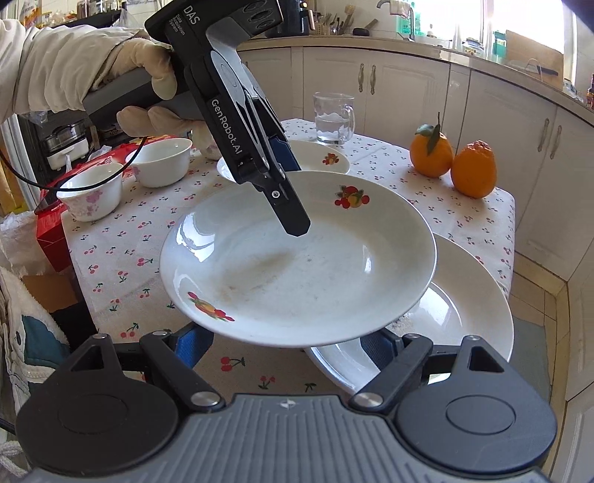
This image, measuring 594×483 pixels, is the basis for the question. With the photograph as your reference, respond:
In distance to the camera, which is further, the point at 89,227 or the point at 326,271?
the point at 89,227

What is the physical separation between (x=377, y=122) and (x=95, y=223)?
120.2 cm

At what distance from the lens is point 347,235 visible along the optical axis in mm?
196

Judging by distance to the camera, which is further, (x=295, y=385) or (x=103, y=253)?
(x=103, y=253)

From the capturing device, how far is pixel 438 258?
0.758 feet

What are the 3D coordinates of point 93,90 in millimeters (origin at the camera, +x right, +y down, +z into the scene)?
(-167, -142, 162)

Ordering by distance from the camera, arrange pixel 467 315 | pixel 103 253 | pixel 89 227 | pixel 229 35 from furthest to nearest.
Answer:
pixel 89 227 → pixel 103 253 → pixel 467 315 → pixel 229 35

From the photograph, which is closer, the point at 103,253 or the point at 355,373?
the point at 355,373

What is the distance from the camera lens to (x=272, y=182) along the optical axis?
153 mm

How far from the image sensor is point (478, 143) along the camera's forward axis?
1.057 ft

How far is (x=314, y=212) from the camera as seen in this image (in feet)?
0.697

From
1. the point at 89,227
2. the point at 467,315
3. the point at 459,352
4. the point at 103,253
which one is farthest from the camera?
the point at 89,227

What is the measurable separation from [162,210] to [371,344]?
0.316 m

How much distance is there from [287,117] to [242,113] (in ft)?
4.929

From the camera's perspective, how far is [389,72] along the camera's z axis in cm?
94.2

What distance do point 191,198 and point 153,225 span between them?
0.071 m

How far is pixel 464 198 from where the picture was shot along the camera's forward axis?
1.194ft

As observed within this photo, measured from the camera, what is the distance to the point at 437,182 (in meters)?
0.402

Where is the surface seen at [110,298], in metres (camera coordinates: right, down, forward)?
(-0.165, 0.040, 0.218)

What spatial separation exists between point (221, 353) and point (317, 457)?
15.8cm

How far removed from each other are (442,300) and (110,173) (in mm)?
456

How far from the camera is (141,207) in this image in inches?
13.36

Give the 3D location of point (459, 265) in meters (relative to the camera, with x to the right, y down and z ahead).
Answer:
(0.155, 0.009, 0.214)
